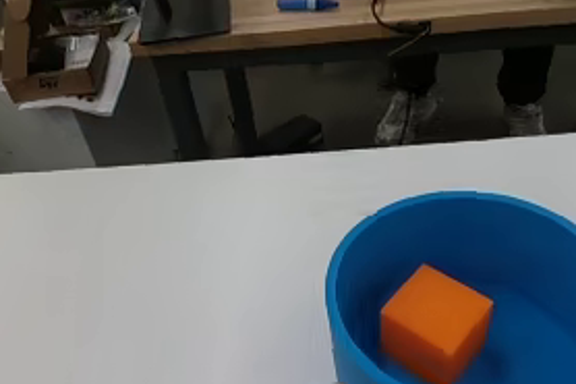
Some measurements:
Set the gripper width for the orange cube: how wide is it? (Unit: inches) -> I'd say 2.8 in.
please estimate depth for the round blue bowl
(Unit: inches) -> 17.2 in from the camera.
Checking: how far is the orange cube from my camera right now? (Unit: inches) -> Around 16.0 in.
